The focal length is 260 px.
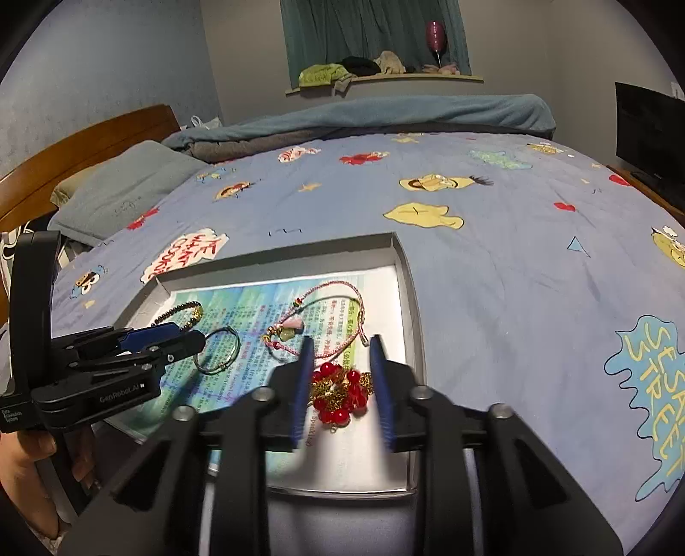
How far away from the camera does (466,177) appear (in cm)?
40.2

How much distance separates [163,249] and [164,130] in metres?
1.472

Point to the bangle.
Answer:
(216, 350)

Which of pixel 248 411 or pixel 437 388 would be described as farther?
pixel 437 388

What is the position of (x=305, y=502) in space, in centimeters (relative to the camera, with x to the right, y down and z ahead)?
(-1.7, 11.0, 9.6)

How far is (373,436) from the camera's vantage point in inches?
4.81

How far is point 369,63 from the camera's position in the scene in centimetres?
164.0

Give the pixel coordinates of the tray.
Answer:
(410,300)

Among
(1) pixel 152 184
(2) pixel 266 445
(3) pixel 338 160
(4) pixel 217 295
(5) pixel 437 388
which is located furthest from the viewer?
(1) pixel 152 184

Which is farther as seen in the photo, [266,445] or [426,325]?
[426,325]

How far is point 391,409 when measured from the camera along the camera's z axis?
0.241 feet

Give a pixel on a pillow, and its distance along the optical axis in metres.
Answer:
(124, 188), 0.678 metres

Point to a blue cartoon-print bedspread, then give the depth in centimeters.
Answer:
(514, 256), 21.5 centimeters

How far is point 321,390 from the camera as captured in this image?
14.7 centimetres

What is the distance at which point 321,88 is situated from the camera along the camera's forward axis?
1727 millimetres

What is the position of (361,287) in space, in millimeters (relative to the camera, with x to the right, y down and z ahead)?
(19, 6, 219)

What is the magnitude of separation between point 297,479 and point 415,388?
87 mm

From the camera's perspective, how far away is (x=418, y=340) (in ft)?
0.421

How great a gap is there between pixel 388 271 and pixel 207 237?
320 millimetres

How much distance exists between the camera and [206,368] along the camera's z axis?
0.604 ft

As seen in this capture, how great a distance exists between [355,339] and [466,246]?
0.151 meters
